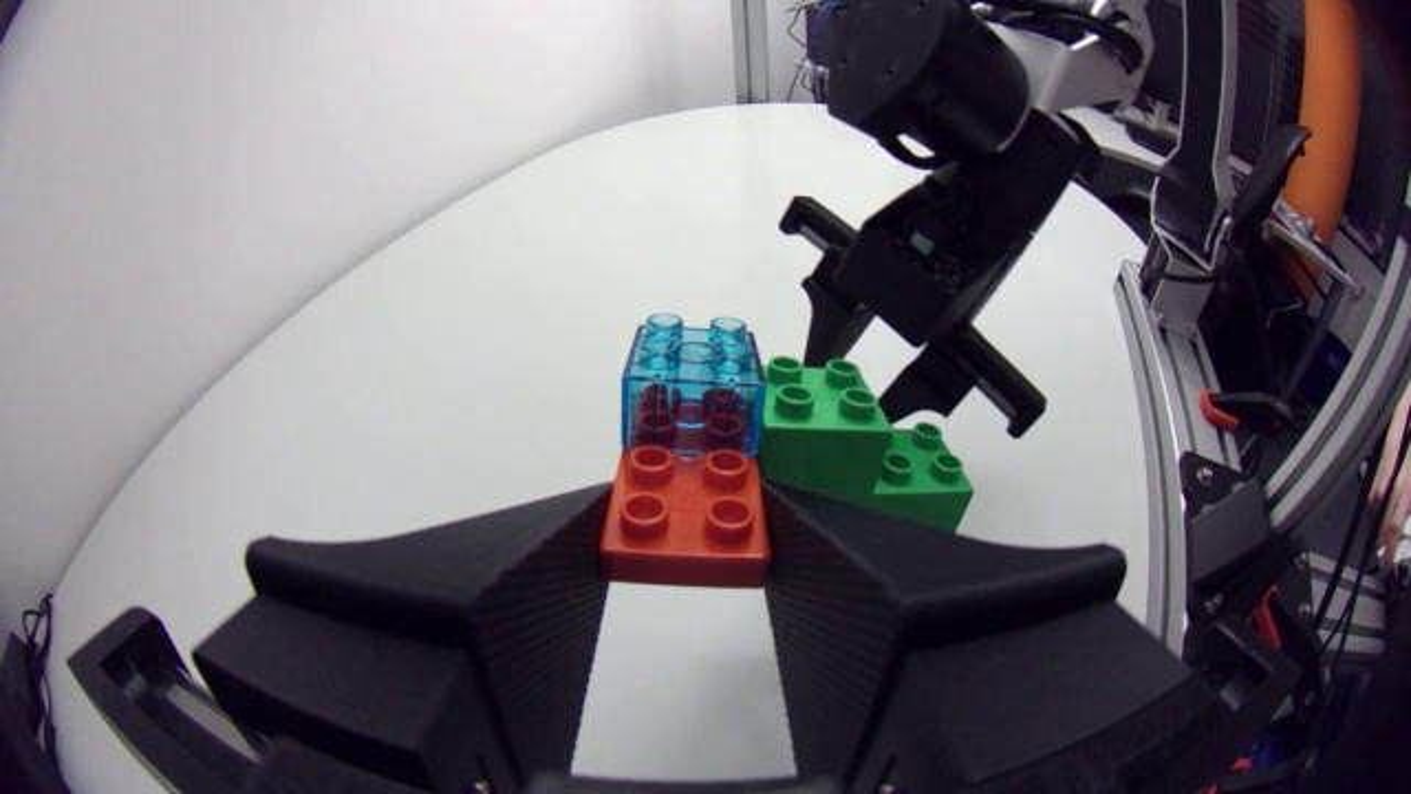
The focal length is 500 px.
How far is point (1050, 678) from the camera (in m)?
0.027
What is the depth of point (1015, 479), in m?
0.255
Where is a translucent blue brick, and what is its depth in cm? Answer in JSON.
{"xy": [693, 376], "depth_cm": 11.1}
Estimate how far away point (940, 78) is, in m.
0.128
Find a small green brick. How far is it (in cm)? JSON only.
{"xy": [825, 440], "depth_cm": 11.1}
